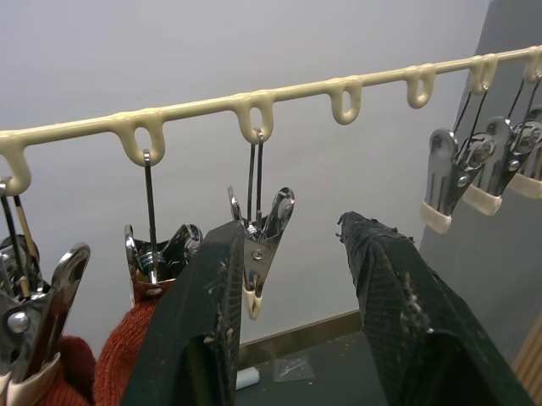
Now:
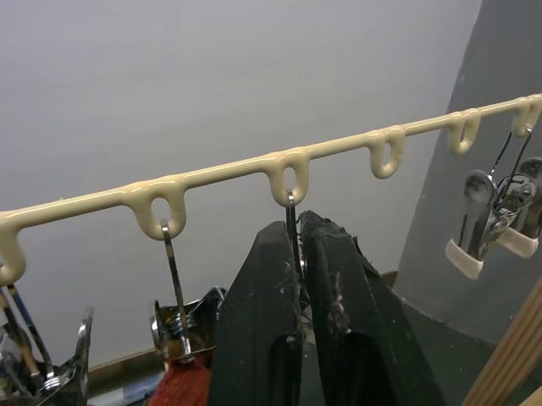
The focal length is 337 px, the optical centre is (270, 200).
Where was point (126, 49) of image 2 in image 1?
[138, 69]
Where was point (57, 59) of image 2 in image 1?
[73, 78]
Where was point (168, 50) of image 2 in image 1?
[177, 70]
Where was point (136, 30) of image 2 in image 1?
[148, 51]
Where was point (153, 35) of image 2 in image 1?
[164, 56]
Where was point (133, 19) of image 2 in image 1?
[146, 41]
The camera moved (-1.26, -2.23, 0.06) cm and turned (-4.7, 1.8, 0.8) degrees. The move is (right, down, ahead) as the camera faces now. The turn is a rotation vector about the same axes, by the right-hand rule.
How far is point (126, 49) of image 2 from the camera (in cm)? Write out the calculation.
Same point in image 1: (138, 69)
Lens distortion: small
Without the rotation = (138, 69) rotated by (4.7, -1.8, -0.8) degrees = (118, 36)
Shift in y = 36 - 49 = -13 px
Pixels from centre = 36 - 200 = -164 px
Depth = (focal length × move down - pixels from centre × move ahead) / shift = (337 × (-2.23) - (-164) × 0.06) / (-13) = (-751.51 - (-9.84)) / (-13) = -741.67 / (-13) = 57.1 cm
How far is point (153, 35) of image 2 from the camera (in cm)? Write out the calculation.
Same point in image 1: (164, 56)
Lens distortion: small
Without the rotation = (164, 56) rotated by (4.7, -1.8, -0.8) degrees = (145, 22)
Shift in y = 22 - 35 = -13 px
Pixels from centre = 22 - 200 = -178 px
Depth = (focal length × move down - pixels from centre × move ahead) / shift = (337 × (-2.23) - (-178) × 0.06) / (-13) = (-751.51 - (-10.68)) / (-13) = -740.83 / (-13) = 57.0 cm
